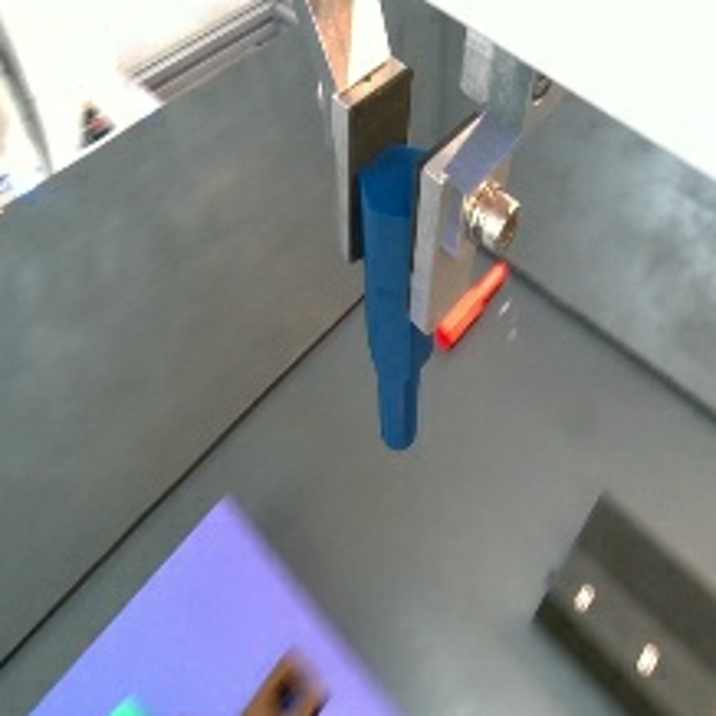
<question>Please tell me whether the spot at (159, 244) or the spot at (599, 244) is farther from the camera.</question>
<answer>spot at (599, 244)</answer>
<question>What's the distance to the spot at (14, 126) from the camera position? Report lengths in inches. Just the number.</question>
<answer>21</answer>
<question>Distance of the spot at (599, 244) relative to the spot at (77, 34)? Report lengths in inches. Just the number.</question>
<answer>21</answer>
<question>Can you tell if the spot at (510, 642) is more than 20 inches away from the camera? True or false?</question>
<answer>false</answer>
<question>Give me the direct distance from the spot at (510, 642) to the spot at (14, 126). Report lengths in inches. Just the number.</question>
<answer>24</answer>
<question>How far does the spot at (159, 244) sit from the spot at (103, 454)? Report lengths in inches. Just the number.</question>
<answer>5</answer>
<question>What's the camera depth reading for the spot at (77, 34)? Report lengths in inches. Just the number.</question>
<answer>20</answer>
